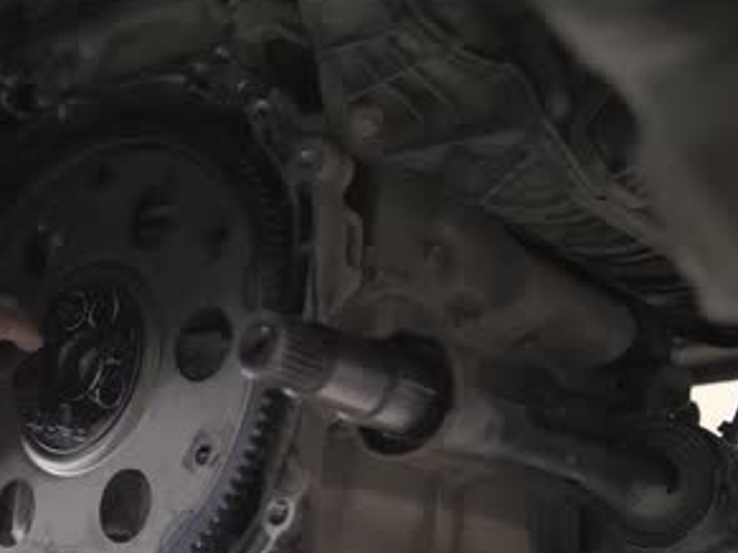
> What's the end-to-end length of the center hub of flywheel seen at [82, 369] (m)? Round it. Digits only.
0.10
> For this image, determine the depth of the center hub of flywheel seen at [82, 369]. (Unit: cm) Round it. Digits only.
125
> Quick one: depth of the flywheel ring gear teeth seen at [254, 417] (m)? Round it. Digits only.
1.15
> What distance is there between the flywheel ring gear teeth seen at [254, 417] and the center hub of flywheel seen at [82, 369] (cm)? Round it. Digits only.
14
